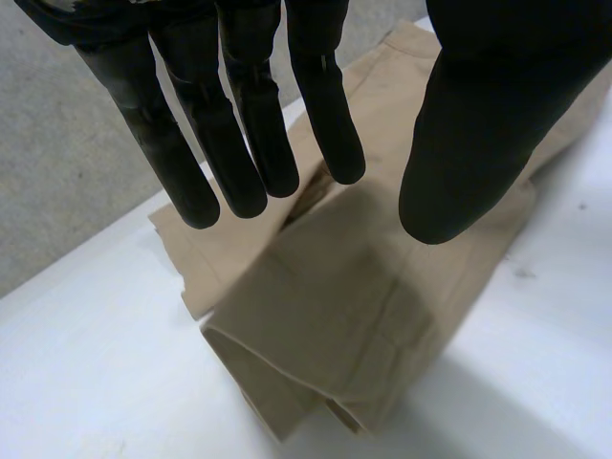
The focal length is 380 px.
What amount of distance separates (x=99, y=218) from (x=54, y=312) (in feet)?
0.708

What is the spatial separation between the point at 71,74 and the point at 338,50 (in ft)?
1.782

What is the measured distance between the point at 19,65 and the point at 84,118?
110 mm

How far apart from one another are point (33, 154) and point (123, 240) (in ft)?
0.686

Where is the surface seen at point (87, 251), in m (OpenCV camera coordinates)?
(-0.379, 0.033, 0.644)

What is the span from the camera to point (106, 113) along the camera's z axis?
0.660 m

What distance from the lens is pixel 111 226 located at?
68.9 centimetres

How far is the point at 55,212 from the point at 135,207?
0.424ft

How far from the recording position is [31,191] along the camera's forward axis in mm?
631

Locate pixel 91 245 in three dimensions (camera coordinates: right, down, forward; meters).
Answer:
(-0.381, 0.022, 0.660)

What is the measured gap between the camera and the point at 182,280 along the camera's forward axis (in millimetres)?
475

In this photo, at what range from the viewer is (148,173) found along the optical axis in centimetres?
71.7

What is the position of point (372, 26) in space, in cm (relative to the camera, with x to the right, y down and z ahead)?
(15.6, -49.1, 88.7)

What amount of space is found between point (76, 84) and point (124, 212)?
0.231 meters

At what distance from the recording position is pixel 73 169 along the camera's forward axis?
0.654 metres

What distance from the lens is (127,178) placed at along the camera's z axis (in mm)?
700

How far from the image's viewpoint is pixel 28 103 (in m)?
0.603

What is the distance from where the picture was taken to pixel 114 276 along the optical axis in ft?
1.780
